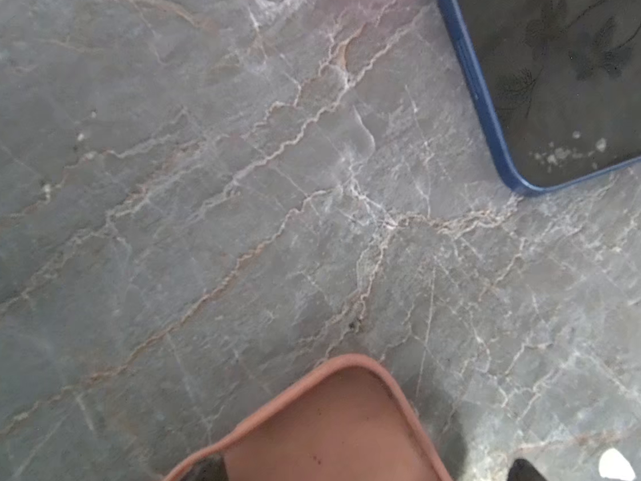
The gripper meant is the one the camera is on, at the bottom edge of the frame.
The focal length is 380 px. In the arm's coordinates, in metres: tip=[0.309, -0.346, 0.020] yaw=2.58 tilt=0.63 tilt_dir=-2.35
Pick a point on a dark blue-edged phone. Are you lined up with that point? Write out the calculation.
Dark blue-edged phone: pixel (579, 97)
Where the gripper would land if it went straight down: (351, 460)
Offset right in the image ~ 0.073 m
Offset up in the image ~ 0.102 m
Image right, in the arm's axes = (cos(yaw), sin(yaw)) = (cos(2.58), sin(2.58)) = (-0.846, 0.533)
Image up, in the arm's axes = (-sin(yaw), cos(yaw)) = (-0.533, -0.846)
Move = offset right * image right + offset up * image up = 0.073 * (-0.846, 0.533) + 0.102 * (-0.533, -0.846) = (-0.116, -0.047) m
Goal = tip + move = (0.309, -0.346) + (-0.116, -0.047) = (0.193, -0.393) m
Distance to move = sqrt((-0.116)**2 + (-0.047)**2) = 0.125 m
Lined up (within 0.02 m)? 0.125 >= 0.02, so no
